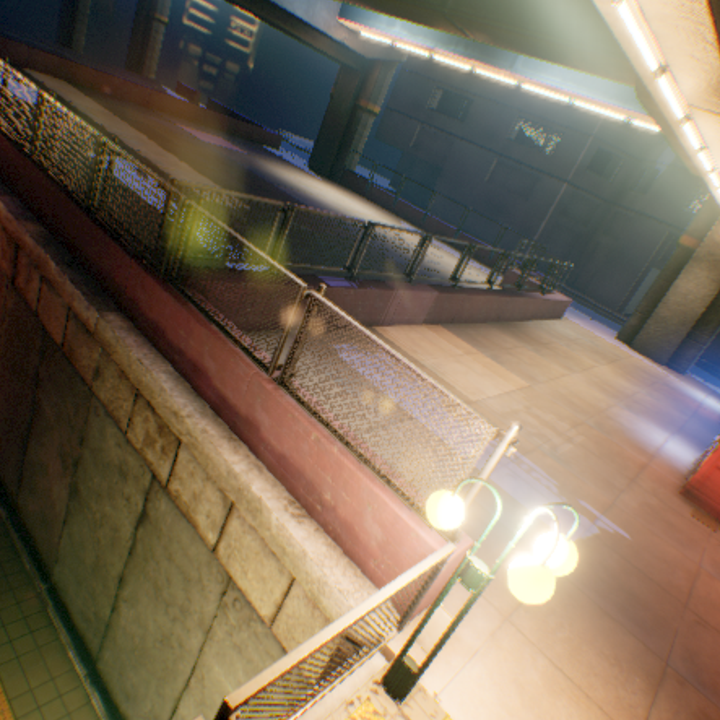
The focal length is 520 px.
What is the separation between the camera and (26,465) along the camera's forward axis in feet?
34.4

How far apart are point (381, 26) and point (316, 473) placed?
83.3 feet

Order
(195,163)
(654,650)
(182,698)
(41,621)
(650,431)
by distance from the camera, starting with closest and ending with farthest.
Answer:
(654,650), (182,698), (41,621), (650,431), (195,163)

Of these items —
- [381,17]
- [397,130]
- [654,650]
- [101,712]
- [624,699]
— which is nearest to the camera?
[624,699]

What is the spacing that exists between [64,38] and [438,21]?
53.8 meters

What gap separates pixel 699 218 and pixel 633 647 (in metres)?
20.7

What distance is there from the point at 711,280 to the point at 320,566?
22.0 metres

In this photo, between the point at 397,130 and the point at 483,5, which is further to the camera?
the point at 397,130

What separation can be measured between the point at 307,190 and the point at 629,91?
14.1m

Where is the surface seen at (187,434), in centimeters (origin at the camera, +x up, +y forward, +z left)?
(-94, 637, 215)

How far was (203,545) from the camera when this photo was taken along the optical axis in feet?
22.0

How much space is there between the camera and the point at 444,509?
3.73 metres

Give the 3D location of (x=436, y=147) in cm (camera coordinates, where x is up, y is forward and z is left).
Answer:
(1652, 4098, -587)

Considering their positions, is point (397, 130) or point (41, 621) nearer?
point (41, 621)

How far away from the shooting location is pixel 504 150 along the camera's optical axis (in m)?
37.4

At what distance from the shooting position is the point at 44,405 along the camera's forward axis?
967cm

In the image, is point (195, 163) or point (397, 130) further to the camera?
point (397, 130)

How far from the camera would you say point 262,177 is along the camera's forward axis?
24.0 metres

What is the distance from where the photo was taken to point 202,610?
22.4 ft

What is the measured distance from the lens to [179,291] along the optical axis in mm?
6976

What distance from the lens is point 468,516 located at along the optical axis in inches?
275

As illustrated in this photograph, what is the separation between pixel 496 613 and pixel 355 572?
5.50 ft

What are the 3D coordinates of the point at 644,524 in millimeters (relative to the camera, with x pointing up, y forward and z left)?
(-2785, 8870, -4779)
